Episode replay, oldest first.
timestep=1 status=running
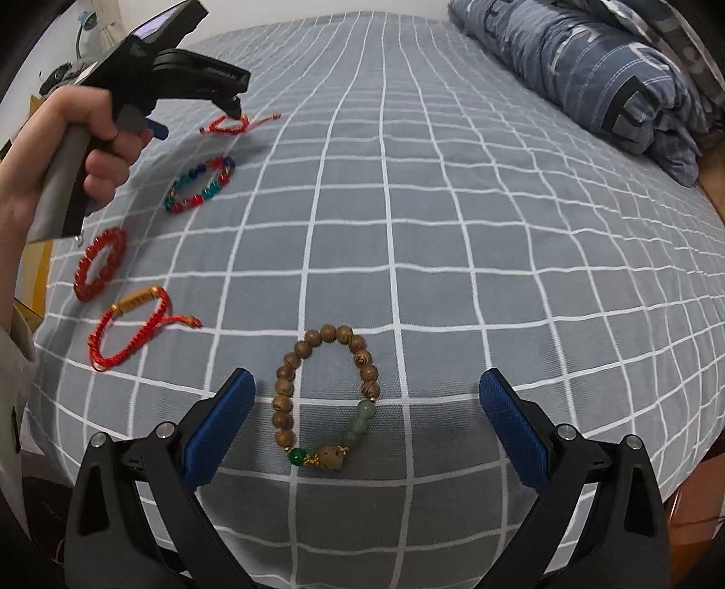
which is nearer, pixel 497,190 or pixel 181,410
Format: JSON {"value": "pixel 181,410"}
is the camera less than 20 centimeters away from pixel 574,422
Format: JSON {"value": true}
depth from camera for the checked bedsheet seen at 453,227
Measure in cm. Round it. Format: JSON {"value_cm": 17}
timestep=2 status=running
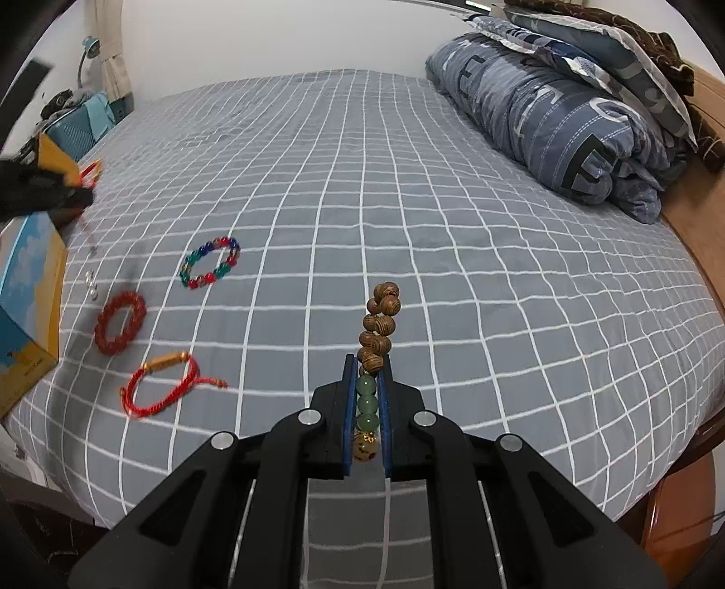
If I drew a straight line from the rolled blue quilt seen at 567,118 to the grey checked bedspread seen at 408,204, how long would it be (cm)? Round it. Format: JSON {"value_cm": 36}
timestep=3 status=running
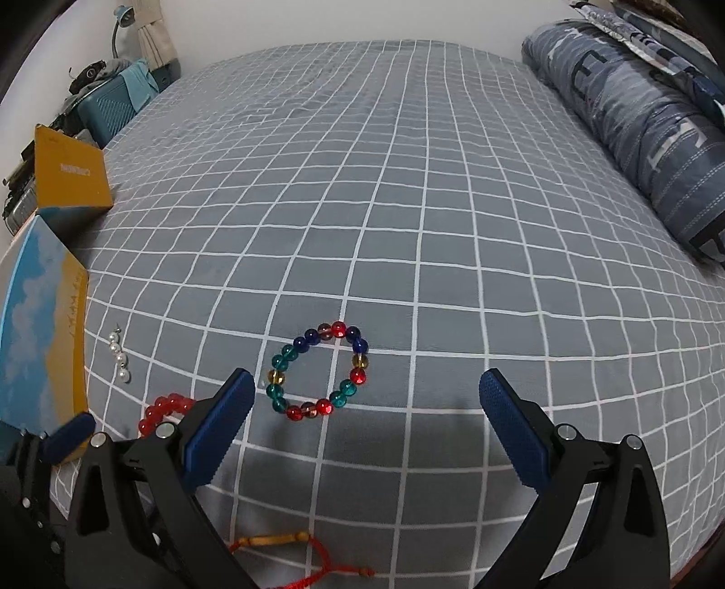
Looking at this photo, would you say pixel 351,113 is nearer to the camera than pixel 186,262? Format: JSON {"value": false}
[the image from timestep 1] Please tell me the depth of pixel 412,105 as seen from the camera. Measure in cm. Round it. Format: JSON {"value_cm": 28}
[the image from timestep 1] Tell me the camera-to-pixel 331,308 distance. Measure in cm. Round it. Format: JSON {"value_cm": 15}
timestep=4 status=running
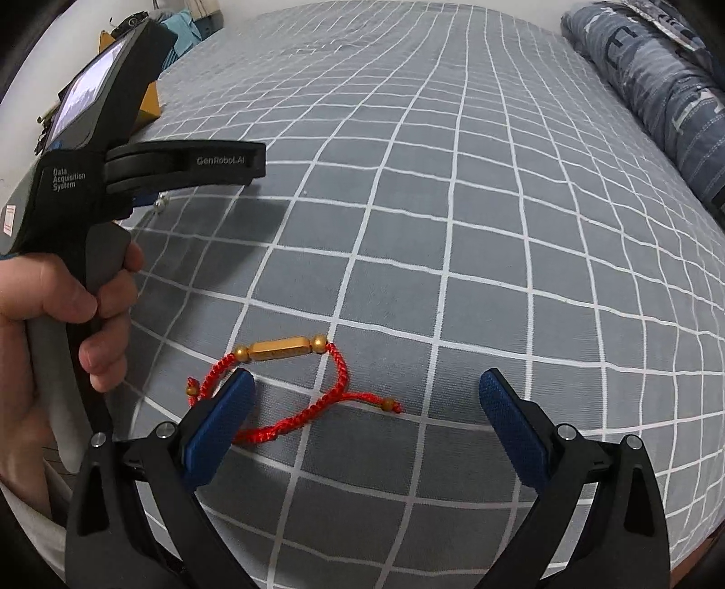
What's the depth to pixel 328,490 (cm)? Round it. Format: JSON {"value_cm": 10}
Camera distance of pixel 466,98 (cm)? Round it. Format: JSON {"value_cm": 25}
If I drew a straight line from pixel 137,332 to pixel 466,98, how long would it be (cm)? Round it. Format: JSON {"value_cm": 38}
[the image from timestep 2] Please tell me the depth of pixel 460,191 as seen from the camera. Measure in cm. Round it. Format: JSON {"value_cm": 37}
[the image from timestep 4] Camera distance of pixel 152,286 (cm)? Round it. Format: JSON {"value_cm": 15}
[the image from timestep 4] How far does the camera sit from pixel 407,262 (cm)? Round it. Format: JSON {"value_cm": 15}
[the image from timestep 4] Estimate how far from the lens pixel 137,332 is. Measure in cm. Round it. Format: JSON {"value_cm": 13}
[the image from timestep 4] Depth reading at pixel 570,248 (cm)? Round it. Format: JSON {"value_cm": 15}
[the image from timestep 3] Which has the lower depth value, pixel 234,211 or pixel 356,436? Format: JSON {"value": "pixel 356,436"}
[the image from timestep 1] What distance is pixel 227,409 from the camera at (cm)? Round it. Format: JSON {"value_cm": 9}
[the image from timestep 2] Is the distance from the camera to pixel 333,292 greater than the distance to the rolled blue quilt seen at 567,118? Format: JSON {"value": false}
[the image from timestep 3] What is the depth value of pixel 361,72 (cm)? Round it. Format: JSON {"value_cm": 56}
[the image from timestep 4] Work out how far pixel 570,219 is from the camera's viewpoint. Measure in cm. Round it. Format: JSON {"value_cm": 16}
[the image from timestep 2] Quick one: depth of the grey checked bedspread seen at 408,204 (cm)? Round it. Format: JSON {"value_cm": 34}
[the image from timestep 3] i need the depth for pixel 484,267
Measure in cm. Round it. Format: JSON {"value_cm": 21}
